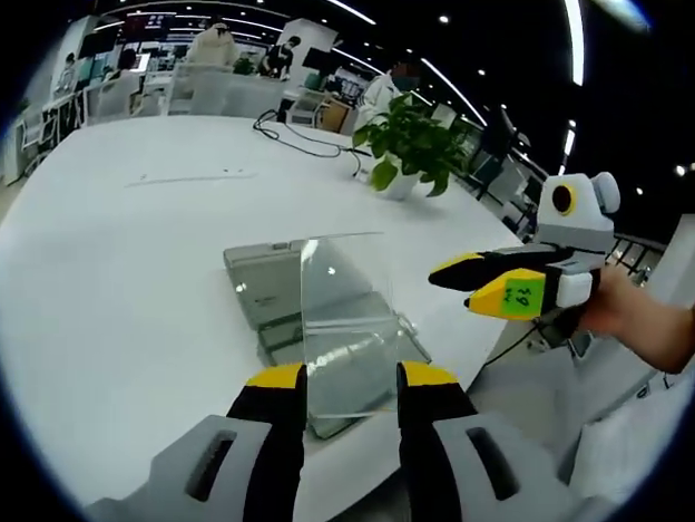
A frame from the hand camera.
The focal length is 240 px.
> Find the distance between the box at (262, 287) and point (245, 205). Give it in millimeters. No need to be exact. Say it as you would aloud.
two hundred seven millimetres
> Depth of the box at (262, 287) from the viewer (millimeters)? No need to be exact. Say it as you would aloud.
two hundred forty-nine millimetres
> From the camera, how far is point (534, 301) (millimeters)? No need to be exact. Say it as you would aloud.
eighty-eight millimetres
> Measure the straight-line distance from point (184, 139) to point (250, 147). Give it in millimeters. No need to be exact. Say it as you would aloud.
two hundred twelve millimetres
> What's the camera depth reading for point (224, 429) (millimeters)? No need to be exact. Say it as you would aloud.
fifty-one millimetres
